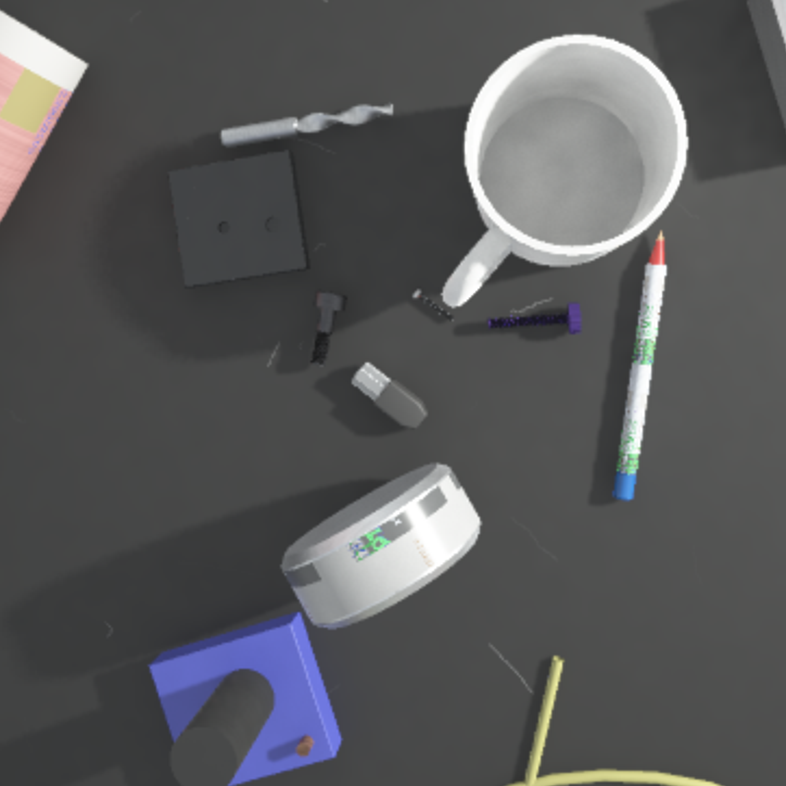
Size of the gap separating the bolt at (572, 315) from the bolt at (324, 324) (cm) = 6.8
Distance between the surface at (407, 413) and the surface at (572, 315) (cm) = 8.9
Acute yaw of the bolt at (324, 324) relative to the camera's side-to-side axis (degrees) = 79
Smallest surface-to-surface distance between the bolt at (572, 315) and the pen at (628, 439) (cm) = 2.6
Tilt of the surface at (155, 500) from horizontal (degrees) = 0
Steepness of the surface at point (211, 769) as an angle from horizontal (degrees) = 0
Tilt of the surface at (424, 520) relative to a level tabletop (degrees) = 42
